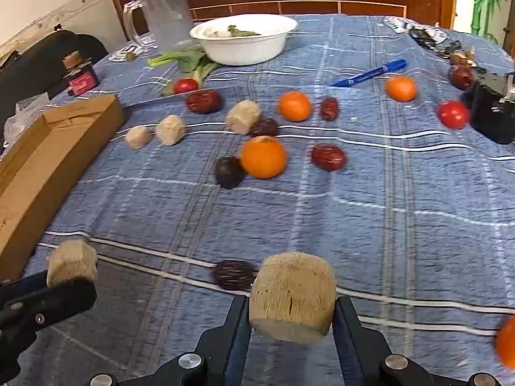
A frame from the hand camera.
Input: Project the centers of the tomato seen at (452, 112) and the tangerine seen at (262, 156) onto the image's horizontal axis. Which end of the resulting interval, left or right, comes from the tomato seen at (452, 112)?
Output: Right.
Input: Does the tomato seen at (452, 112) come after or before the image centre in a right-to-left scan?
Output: Before.
